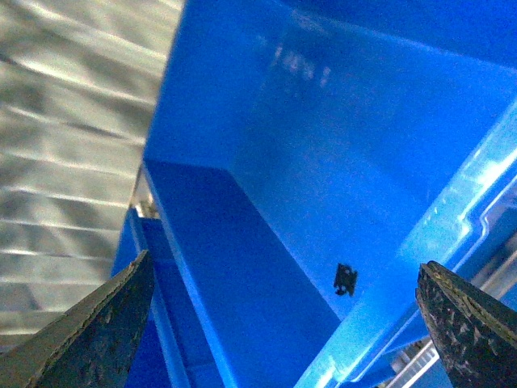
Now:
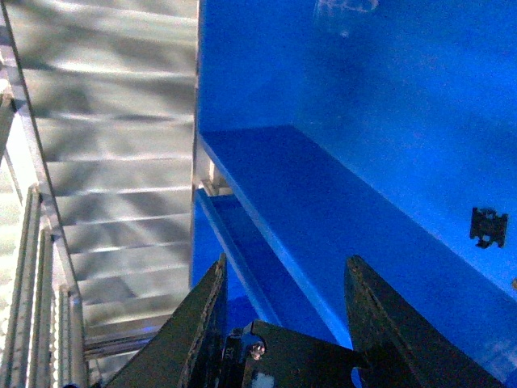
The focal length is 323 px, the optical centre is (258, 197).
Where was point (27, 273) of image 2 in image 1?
out of view
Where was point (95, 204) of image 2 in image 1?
[21, 202]
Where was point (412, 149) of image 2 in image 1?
[309, 211]
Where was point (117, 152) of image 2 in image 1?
[59, 156]
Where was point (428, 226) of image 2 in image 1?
[310, 274]
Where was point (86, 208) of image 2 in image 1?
[10, 205]
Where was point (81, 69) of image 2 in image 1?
[44, 71]
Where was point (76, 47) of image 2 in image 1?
[45, 50]
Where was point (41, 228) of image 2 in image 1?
out of view
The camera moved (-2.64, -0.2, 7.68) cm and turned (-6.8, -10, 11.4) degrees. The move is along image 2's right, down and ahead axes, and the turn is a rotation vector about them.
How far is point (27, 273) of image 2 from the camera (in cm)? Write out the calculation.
Same point in image 1: out of view, so can't triangulate
Estimated depth ≈ 71.5 cm
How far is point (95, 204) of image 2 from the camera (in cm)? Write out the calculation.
Same point in image 1: (21, 202)
Lens distortion: small
Without the rotation = (21, 202) rotated by (6.8, 10, -11.4) degrees = (100, 202)
Parallax in x = 100 − 95 = 5 px, too small to triangulate
Estimated depth ≈ 110.8 cm
